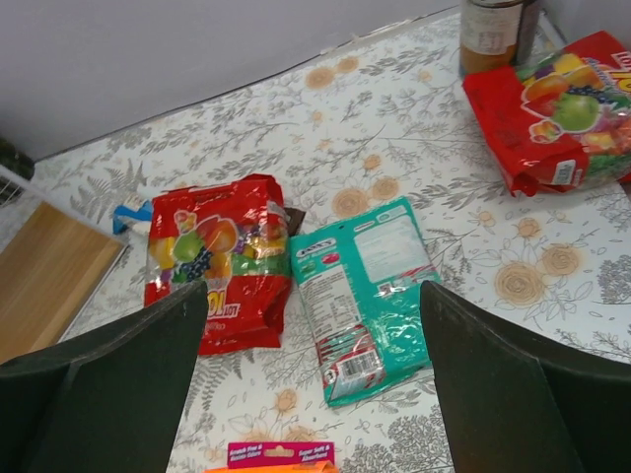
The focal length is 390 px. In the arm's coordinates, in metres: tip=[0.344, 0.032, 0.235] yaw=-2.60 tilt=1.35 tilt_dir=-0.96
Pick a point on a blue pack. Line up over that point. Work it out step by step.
Blue pack: at (360, 268)
Spot straight below the gripper: (386, 367)
Error right in the picture: about -0.017 m
Error up in the picture: about 0.090 m
Picture right, in the arm's axes = (cos(yaw), sin(yaw)) = (cos(-2.60), sin(-2.60)) = (-0.857, -0.516)
Picture up, in the arm's axes = (-sin(yaw), cos(yaw)) = (0.516, -0.857)
Move = error right * picture right + error up * picture up = -0.017 * (-0.857, -0.516) + 0.090 * (0.516, -0.857) = (0.061, -0.068) m
Goal = tip + move = (0.344, 0.032) + (0.061, -0.068) = (0.405, -0.036) m
Length of the move = sqrt(0.061^2 + (-0.068)^2) = 0.091 m
Lined up already (within 0.02 m)? 0.091 >= 0.02, so no
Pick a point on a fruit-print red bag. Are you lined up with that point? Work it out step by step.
Fruit-print red bag: at (220, 236)
Spot straight below the gripper: (386, 367)
Error right in the picture: about -0.144 m
Error up in the picture: about 0.123 m
Picture right, in the arm's axes = (cos(yaw), sin(yaw)) = (cos(-2.60), sin(-2.60)) = (-0.857, -0.516)
Picture up, in the arm's axes = (-sin(yaw), cos(yaw)) = (0.516, -0.857)
Move = error right * picture right + error up * picture up = -0.144 * (-0.857, -0.516) + 0.123 * (0.516, -0.857) = (0.187, -0.031) m
Goal = tip + move = (0.344, 0.032) + (0.187, -0.031) = (0.531, 0.001) m
Length of the move = sqrt(0.187^2 + (-0.031)^2) = 0.190 m
Lined up (within 0.02 m)? 0.190 >= 0.02, so no
